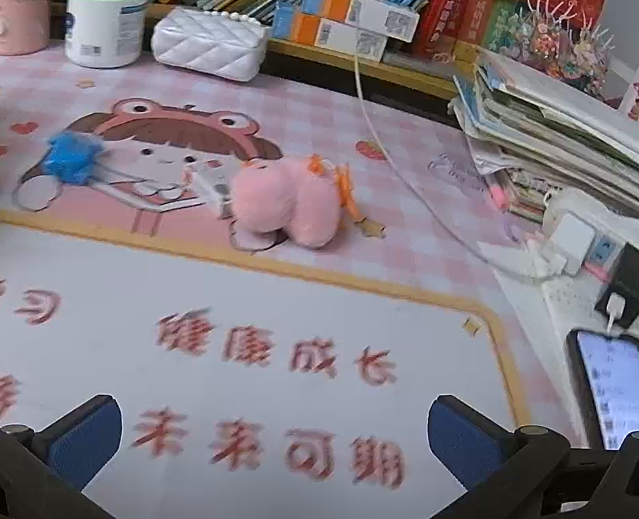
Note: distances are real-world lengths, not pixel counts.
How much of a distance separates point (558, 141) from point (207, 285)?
35.8 cm

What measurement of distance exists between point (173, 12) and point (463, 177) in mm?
380

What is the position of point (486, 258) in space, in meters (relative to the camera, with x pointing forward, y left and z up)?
(0.413, -0.140, 0.002)

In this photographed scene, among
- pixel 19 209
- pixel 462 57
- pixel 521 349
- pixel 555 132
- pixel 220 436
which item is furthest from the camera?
pixel 462 57

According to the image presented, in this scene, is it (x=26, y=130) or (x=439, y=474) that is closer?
(x=439, y=474)

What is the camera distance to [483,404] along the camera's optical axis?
29.6cm

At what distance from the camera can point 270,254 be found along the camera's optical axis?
1.135 ft

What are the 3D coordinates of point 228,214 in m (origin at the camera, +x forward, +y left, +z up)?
(0.359, 0.065, 0.032)

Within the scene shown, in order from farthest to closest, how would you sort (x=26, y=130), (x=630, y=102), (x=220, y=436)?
(x=630, y=102)
(x=26, y=130)
(x=220, y=436)

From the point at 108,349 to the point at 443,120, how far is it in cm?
55.5

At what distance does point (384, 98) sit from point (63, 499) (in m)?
0.65

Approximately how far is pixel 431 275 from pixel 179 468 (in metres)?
0.24

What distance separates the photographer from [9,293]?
10.03 inches

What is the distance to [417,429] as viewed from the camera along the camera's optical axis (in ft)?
0.88

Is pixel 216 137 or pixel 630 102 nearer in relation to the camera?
pixel 216 137

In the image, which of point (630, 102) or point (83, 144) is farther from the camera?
point (630, 102)

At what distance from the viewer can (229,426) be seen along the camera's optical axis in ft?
0.79

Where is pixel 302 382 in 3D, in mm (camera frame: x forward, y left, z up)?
(273, 9, -67)

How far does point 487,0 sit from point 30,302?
715 millimetres

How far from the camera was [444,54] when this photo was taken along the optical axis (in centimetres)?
69.2

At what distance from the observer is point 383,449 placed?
0.25 m

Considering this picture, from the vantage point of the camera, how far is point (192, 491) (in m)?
0.21

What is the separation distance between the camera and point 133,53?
1.712 ft
